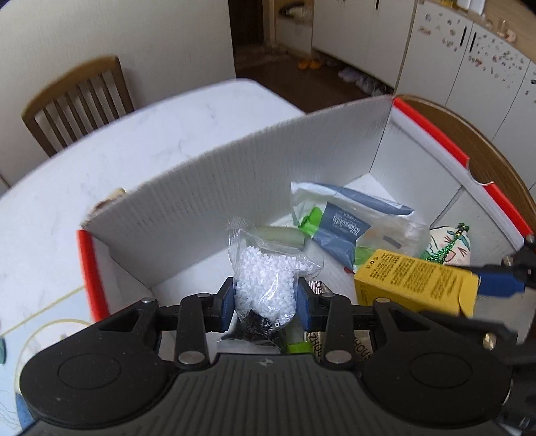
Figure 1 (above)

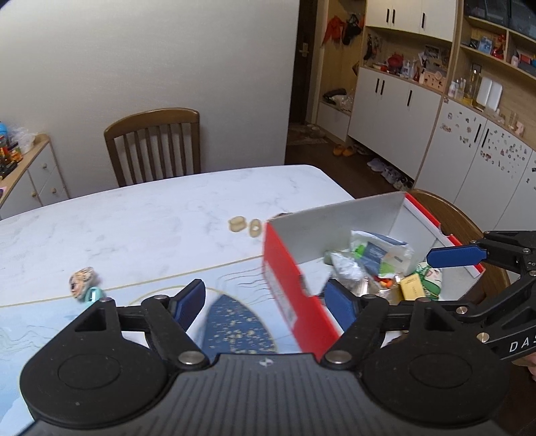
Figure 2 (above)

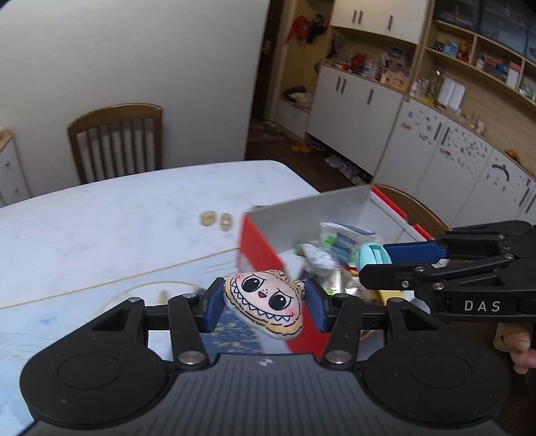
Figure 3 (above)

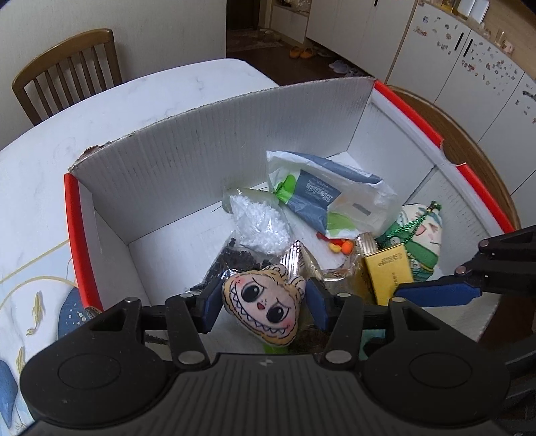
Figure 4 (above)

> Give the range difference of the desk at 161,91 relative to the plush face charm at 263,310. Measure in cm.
roughly 21.5 cm
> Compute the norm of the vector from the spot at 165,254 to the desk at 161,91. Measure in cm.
roughly 28.6 cm
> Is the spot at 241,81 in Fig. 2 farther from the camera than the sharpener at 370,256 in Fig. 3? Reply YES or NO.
YES
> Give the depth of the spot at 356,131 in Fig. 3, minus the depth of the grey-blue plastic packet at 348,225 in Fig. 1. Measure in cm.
190.1 cm
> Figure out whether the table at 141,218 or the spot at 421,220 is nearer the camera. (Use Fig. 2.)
the spot at 421,220
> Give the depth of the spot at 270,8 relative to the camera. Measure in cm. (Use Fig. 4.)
roughly 202.7 cm
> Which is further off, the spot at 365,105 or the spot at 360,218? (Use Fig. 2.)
the spot at 365,105
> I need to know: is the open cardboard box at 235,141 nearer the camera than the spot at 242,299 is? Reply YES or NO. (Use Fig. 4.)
NO
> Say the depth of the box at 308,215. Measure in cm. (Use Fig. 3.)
roughly 40.4 cm
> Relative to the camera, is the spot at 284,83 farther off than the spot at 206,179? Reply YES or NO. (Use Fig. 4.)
YES
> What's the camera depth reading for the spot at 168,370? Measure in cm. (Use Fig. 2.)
roughly 5.3 cm
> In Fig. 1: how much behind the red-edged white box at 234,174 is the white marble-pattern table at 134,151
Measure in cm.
roughly 15.0 cm
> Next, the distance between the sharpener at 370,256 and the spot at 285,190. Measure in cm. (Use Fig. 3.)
roughly 43.6 cm
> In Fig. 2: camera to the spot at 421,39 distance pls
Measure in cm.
roughly 142.3 cm
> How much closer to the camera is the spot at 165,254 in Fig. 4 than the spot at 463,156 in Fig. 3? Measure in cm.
109.4 cm
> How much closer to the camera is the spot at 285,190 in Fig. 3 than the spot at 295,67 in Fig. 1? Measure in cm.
148.9 cm
